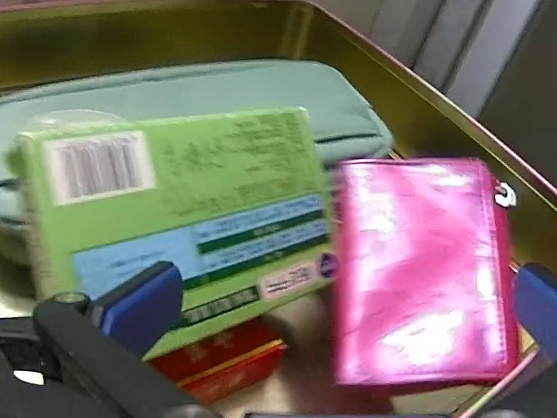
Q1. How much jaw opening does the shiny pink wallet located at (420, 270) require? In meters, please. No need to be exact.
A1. ~0.07 m.

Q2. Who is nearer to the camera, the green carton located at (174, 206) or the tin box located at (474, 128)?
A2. The green carton.

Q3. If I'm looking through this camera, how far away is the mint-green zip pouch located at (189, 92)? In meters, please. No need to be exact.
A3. ~0.27 m.

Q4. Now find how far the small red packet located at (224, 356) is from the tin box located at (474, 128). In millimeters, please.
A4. ~208 mm.

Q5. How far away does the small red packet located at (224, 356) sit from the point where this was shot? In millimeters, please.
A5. ~190 mm.

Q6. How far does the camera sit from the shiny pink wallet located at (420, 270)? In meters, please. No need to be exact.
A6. ~0.20 m.

